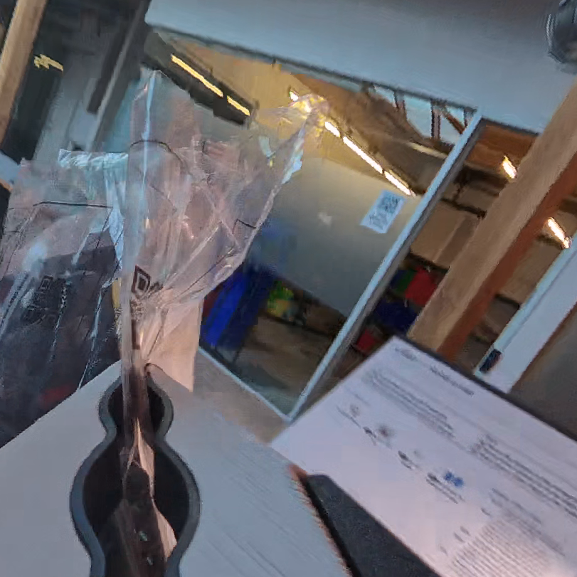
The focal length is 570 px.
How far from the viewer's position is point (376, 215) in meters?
4.702

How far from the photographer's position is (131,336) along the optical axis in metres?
0.127

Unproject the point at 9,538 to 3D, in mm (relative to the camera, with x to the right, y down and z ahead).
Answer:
(-39, 35, 70)

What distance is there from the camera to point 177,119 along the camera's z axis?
0.150m

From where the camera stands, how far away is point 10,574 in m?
0.064

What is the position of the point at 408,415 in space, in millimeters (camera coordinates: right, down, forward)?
(121, 140, 644)

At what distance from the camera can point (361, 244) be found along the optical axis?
184.90 inches

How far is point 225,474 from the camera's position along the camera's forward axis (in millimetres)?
93

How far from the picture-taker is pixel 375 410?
65.2 cm

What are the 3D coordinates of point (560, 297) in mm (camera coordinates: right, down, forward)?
(1503, 127, 3903)

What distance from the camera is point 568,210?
404.4 cm

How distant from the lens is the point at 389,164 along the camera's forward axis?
15.862 feet
